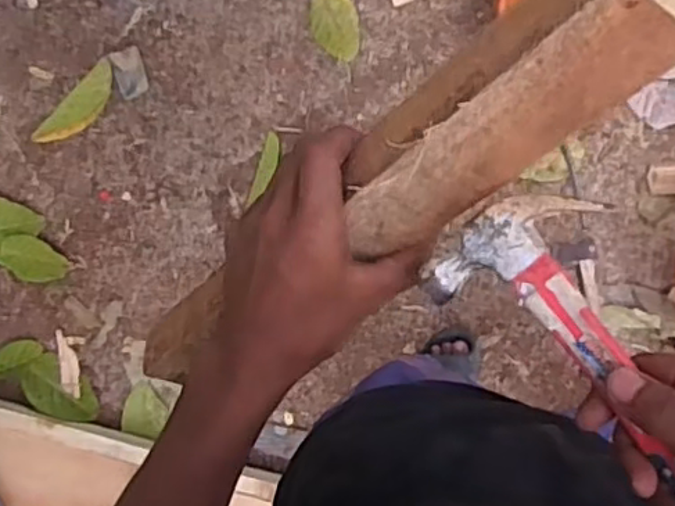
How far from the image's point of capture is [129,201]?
149.8 cm

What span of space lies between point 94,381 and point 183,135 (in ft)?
1.64

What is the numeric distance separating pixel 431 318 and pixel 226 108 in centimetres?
54.0

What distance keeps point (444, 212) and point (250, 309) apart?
0.12 metres

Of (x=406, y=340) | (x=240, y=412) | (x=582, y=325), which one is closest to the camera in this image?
(x=582, y=325)

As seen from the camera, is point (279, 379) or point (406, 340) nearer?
point (279, 379)

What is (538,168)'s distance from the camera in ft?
4.51

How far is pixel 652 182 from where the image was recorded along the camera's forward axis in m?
1.36

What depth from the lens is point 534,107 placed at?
14.04 inches

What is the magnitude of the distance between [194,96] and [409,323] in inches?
22.87

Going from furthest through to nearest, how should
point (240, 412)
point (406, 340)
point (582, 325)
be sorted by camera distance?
point (406, 340) → point (240, 412) → point (582, 325)

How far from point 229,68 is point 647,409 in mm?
1245

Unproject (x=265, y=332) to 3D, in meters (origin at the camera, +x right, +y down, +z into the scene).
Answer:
(-0.039, 0.043, 0.416)

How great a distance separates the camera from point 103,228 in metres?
1.50

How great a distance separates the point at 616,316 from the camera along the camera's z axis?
1357 mm

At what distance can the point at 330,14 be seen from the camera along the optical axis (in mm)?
1447

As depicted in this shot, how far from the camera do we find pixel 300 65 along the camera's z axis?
145.7 centimetres

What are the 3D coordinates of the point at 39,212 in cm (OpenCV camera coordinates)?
(-57.4, -7.5, 151.1)

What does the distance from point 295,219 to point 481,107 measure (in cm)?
11.2

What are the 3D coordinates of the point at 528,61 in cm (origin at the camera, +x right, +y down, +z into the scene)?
(8.1, -8.0, 33.7)

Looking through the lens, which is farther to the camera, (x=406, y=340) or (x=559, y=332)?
(x=406, y=340)

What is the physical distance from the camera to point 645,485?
1.176ft
